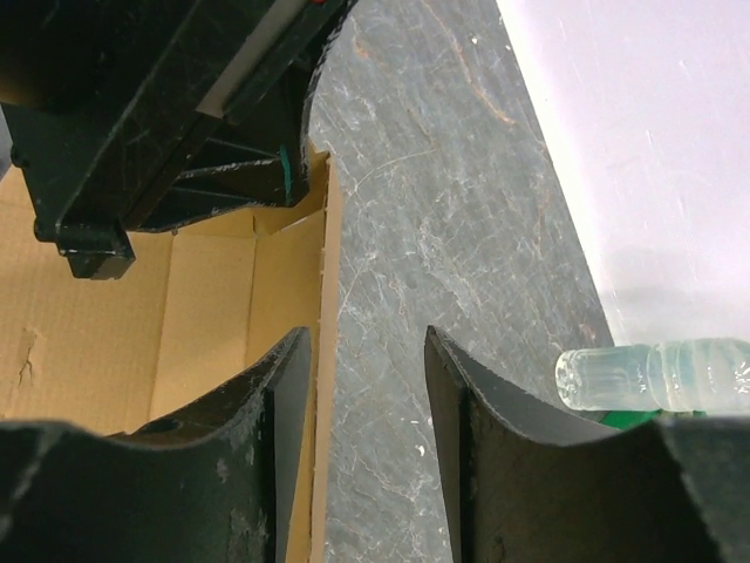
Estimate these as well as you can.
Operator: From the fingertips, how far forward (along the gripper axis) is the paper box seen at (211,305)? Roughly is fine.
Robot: 9 centimetres
